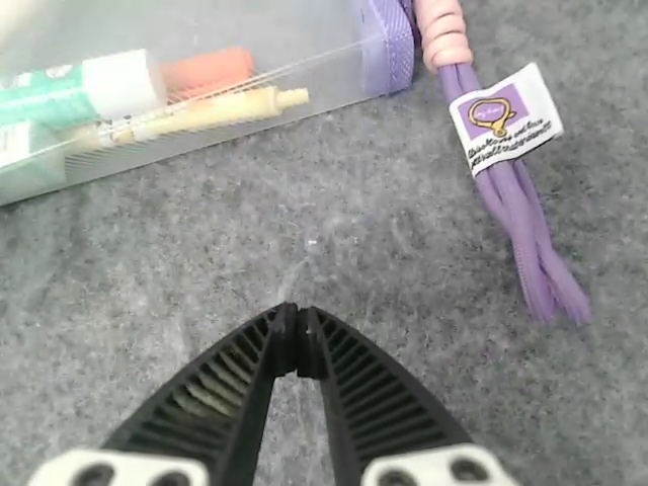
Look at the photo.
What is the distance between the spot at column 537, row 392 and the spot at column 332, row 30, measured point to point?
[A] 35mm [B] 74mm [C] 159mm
C
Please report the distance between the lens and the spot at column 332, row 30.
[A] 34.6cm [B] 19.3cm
B
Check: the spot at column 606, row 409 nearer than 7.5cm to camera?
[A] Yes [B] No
B
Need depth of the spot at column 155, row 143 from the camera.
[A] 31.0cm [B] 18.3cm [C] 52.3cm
B
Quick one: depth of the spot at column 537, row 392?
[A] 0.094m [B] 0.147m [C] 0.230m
B
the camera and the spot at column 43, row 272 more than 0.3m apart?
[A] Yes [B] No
B
